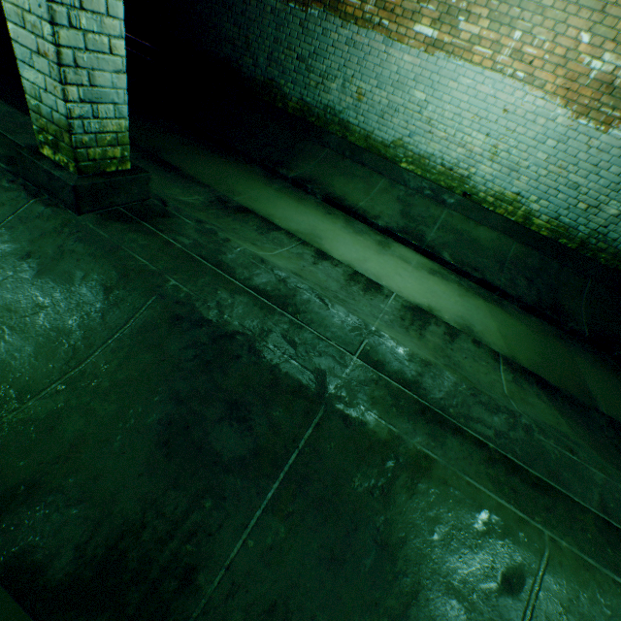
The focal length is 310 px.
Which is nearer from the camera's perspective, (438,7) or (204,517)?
(204,517)

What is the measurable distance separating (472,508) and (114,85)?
3.33m

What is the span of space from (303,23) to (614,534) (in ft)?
24.4

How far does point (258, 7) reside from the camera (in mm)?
5598

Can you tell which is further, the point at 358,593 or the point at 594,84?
the point at 594,84

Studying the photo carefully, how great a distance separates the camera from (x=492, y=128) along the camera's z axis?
192 inches

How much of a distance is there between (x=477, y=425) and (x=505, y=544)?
24.3 inches

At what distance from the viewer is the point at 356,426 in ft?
5.56

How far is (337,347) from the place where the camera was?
207cm

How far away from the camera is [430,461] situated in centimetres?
166

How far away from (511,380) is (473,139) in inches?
162

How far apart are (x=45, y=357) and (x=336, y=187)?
4850mm

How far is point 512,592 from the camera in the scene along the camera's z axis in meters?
1.44

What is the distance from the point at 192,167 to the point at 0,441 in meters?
4.21

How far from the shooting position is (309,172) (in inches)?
221

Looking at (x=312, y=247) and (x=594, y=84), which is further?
(x=594, y=84)

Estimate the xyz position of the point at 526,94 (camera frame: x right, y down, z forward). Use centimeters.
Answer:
(313, -313, 451)

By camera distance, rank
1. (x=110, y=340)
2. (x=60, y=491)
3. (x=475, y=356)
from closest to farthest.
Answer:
1. (x=60, y=491)
2. (x=110, y=340)
3. (x=475, y=356)

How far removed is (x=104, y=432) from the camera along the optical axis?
1.56m

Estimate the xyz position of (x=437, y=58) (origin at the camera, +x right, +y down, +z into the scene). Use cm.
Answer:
(195, -388, 478)

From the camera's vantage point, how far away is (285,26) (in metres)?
5.54

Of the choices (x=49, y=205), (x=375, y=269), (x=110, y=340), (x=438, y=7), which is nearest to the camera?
(x=110, y=340)

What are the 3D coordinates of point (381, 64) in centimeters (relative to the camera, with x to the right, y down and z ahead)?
(118, -408, 514)
